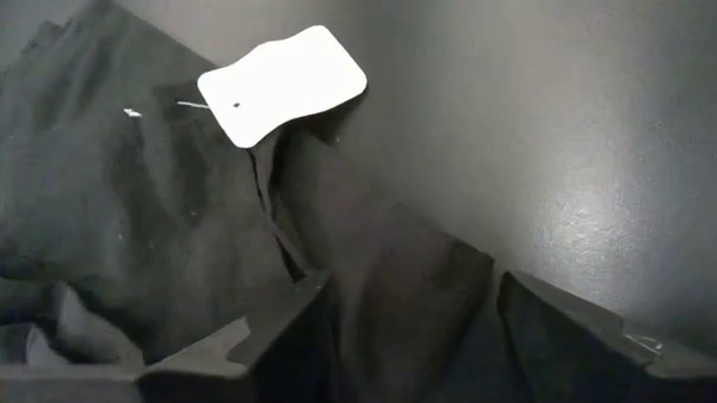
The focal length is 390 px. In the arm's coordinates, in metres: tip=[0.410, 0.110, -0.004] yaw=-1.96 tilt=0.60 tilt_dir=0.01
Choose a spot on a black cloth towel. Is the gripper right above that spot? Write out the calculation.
Black cloth towel: pixel (131, 227)
Going straight down, the gripper lands at: (420, 285)
Error right in the picture ≈ -0.091 m
Error up in the picture ≈ 0.019 m
Picture right, in the arm's axes = (cos(yaw), sin(yaw)) = (cos(-1.96), sin(-1.96)) = (-0.379, -0.925)
Picture up, in the arm's axes = (-sin(yaw), cos(yaw)) = (0.925, -0.379)
Move = error right · picture right + error up · picture up = -0.091 · (-0.379, -0.925) + 0.019 · (0.925, -0.379) = (0.052, 0.077) m
New position = tip + move = (0.410, 0.110) + (0.052, 0.077) = (0.462, 0.187) m
Distance to move = √(0.052² + 0.077²) = 0.093 m
Lined up (within 0.02 m)? 0.093 ≥ 0.02, so no
